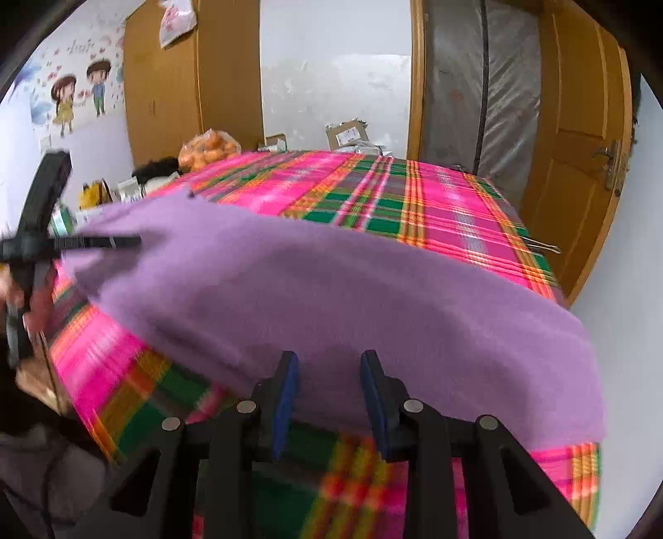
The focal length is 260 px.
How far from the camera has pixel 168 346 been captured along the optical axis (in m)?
0.146

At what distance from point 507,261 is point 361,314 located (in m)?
0.192

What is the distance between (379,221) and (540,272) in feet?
0.661

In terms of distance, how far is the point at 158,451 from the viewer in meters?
0.050

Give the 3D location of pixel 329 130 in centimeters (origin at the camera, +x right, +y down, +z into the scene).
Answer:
(0.4, -89.7, 122.0)

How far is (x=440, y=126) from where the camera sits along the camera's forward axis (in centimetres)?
125.6

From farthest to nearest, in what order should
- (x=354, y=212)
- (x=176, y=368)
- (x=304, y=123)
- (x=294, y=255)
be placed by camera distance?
(x=304, y=123)
(x=354, y=212)
(x=294, y=255)
(x=176, y=368)

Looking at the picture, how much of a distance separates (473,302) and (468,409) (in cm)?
8.0

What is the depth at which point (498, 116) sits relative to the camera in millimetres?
1046

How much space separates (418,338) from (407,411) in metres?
0.072

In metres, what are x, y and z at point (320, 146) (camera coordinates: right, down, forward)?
(-0.055, -0.909, 1.410)

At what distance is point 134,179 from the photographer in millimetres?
687

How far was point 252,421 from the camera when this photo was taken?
0.232 ft

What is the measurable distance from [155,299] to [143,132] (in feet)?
5.572

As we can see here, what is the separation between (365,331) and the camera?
0.478ft

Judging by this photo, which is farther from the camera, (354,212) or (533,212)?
(533,212)

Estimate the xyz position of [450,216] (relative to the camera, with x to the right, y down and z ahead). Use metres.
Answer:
(0.164, -0.101, 0.304)

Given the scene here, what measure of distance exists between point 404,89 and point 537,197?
0.959 metres

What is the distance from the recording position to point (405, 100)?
41.41 inches

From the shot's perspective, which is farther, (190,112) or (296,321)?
(190,112)

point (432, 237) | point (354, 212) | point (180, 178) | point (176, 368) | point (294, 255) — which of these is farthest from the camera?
point (180, 178)

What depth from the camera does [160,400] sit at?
0.116 metres
